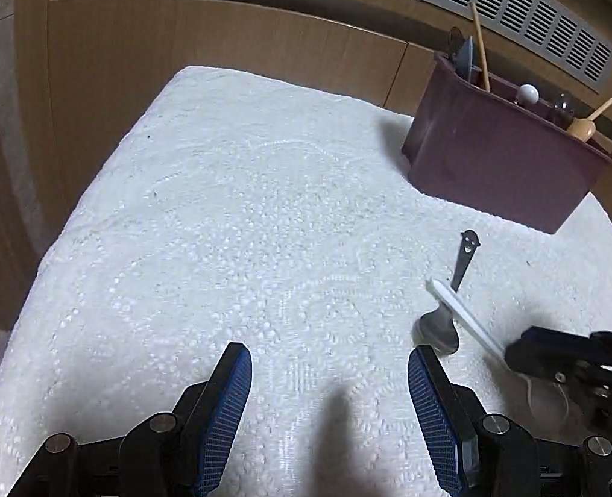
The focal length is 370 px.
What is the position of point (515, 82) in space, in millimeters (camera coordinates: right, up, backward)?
(261, 212, -381)

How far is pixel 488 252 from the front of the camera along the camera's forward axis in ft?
0.881

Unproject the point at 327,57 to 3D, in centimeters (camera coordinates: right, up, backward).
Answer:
(2.1, 21.3, -37.6)

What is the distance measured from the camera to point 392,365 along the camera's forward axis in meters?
0.180

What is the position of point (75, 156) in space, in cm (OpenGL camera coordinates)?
(-33.7, 13.4, -45.3)

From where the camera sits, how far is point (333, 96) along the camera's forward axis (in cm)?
39.6

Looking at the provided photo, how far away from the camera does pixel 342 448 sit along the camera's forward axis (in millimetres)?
144

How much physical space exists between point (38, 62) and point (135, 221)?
36.6cm

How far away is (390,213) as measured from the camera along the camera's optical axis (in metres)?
0.267

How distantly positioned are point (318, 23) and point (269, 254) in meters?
0.284

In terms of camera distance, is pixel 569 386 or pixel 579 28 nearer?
pixel 569 386

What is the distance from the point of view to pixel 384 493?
5.19 inches

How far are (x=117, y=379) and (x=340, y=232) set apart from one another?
0.524 ft

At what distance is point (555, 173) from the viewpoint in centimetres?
26.8

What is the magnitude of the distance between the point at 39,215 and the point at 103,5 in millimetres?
368

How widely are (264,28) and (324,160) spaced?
0.187m

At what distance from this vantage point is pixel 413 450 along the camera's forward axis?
0.149 metres

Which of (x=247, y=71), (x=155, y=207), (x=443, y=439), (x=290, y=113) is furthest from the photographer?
(x=247, y=71)

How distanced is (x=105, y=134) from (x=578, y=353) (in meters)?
0.540

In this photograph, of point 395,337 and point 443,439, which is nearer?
point 443,439

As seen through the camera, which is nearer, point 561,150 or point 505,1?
point 561,150

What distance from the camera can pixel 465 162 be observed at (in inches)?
10.83

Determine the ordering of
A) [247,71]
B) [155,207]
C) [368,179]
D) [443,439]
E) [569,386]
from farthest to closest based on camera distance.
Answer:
[247,71] > [368,179] > [155,207] > [569,386] > [443,439]
